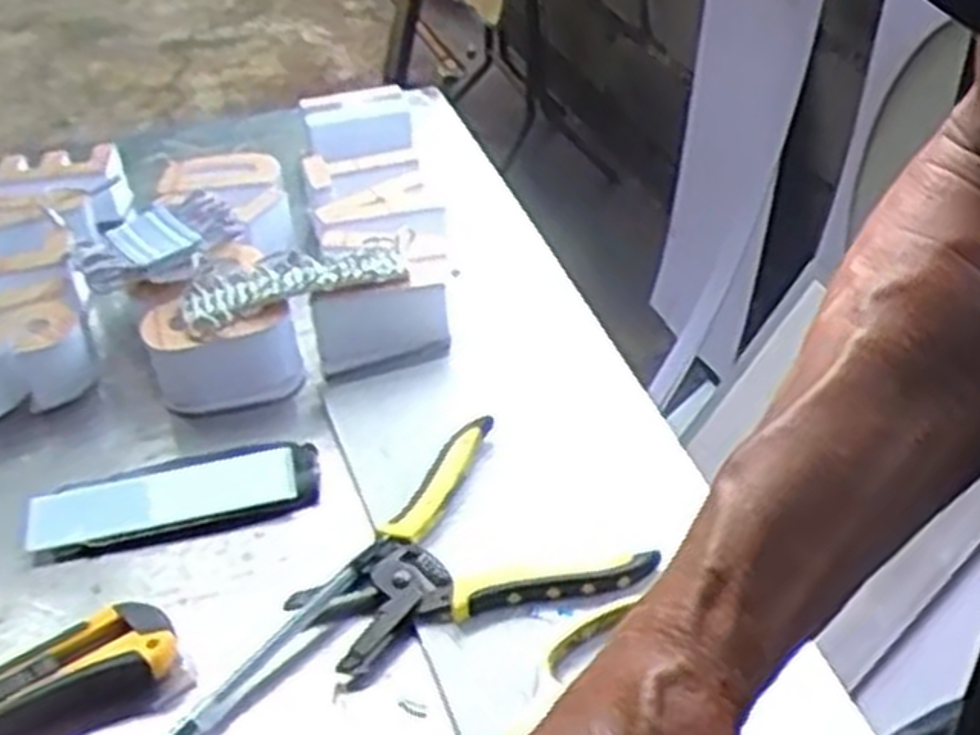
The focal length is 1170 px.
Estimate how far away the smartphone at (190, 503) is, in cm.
62.8
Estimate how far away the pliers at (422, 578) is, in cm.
57.4
